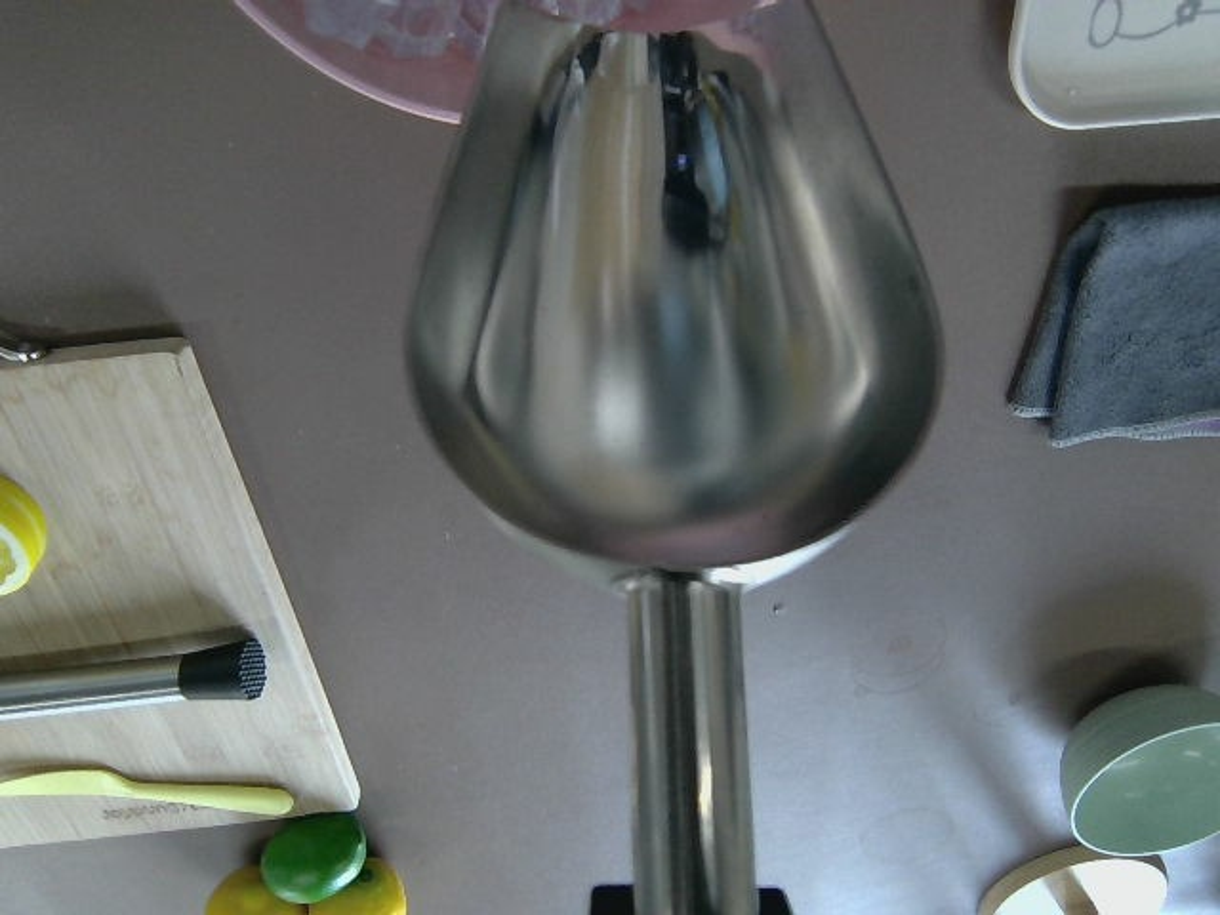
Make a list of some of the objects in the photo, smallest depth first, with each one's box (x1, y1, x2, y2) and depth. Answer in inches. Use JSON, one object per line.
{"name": "white tray", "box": [1008, 0, 1220, 130], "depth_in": 13.9}
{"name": "yellow lemon", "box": [0, 477, 48, 595], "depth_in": 16.0}
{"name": "gray cloth", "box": [1010, 198, 1220, 446], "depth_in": 16.5}
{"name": "wooden cutting board", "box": [0, 339, 358, 846], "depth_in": 17.1}
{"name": "metal muddler", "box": [0, 639, 267, 721], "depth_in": 17.8}
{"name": "yellow knife", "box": [0, 768, 294, 816], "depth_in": 20.4}
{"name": "green lime", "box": [261, 814, 366, 904], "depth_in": 21.6}
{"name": "green cup", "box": [1060, 686, 1220, 856], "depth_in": 22.6}

